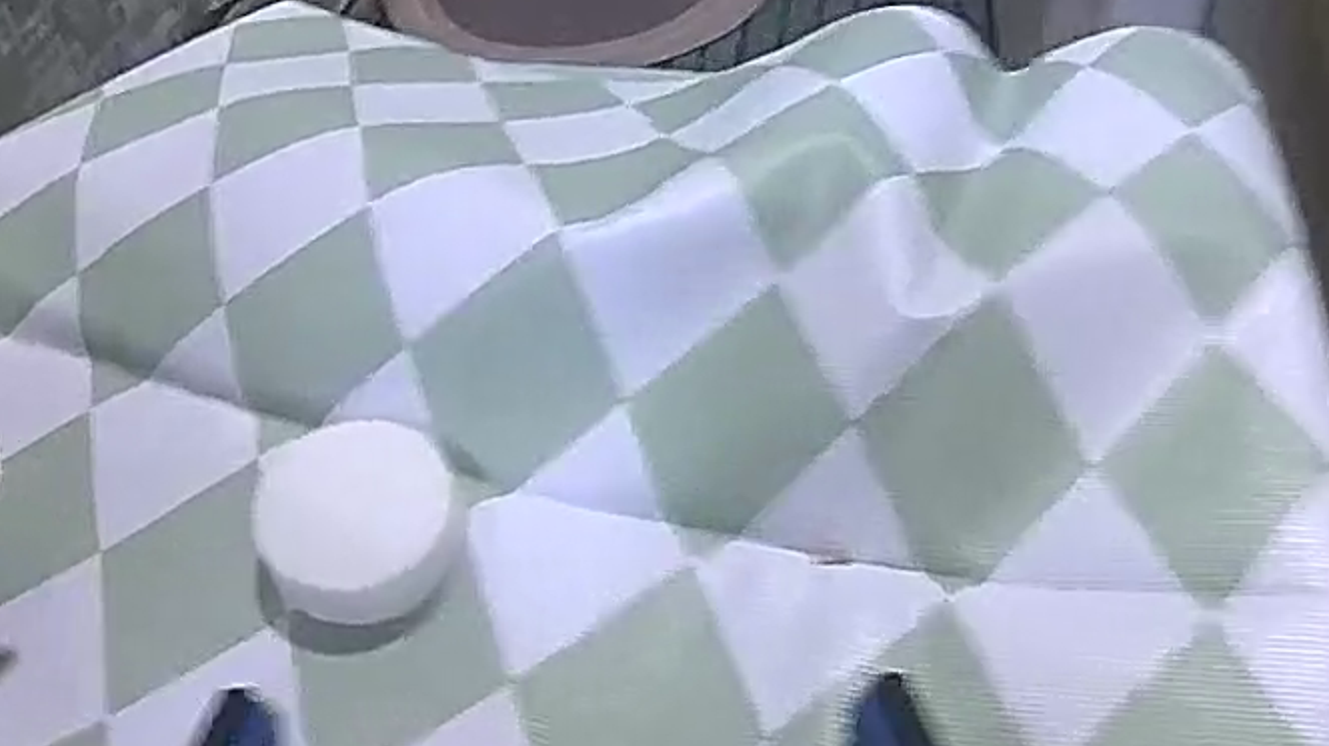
Q: need width of the white cap at x=357, y=527
Give it in cm. Leave out the unit.
A: 3.1
